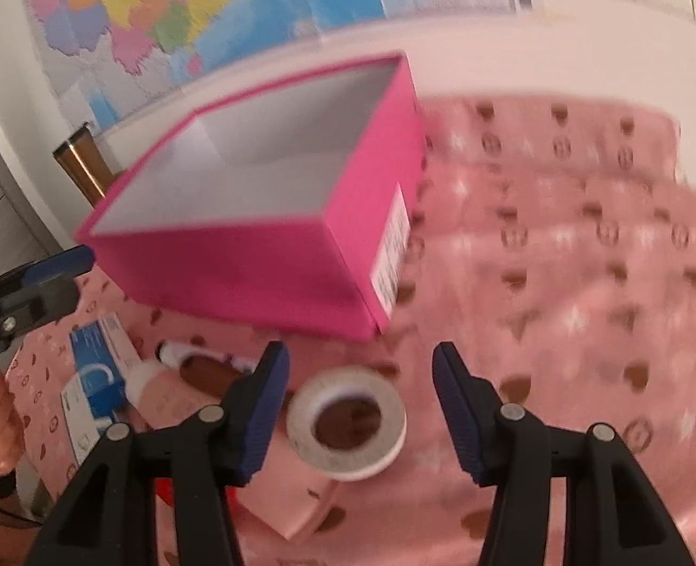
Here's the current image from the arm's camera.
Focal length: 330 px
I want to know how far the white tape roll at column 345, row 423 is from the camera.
6.5 inches

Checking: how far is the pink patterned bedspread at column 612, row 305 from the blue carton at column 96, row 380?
14.6 inches

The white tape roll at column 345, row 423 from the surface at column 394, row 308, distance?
3.3 inches

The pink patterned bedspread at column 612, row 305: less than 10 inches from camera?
yes

